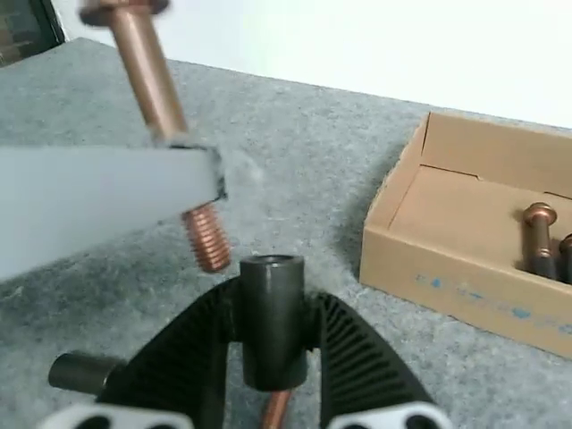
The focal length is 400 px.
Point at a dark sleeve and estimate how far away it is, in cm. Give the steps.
Location: (271, 282)
Edge pixels: (243, 323), (304, 322)
Size in the image = √((304 − 243)² + (323 − 322)²) = 61 px
Physical size ≈ 1.7 cm
Distance from the camera = focal length × physical size / size in the image = 400 × 1.7 / 61 = 11.1 cm
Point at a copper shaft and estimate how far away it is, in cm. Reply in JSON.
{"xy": [274, 413], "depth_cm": 20.2}
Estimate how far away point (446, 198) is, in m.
0.326
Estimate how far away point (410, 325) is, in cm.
24.1
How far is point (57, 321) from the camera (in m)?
0.256
